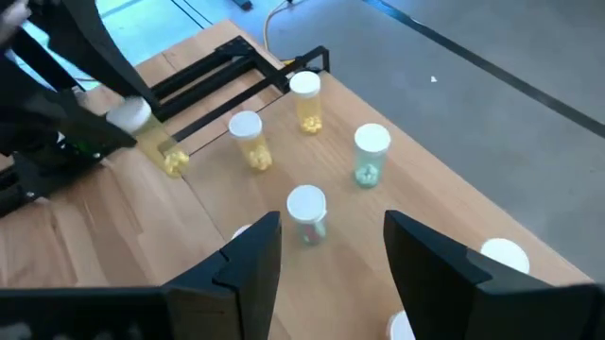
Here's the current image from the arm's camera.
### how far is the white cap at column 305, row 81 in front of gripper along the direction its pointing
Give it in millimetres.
Around 180 mm to go.

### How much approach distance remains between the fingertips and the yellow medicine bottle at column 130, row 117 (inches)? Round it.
4 in or so.

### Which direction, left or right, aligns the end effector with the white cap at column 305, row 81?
Left, I think.

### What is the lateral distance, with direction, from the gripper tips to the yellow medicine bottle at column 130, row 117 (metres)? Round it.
From here, 0.12 m left.

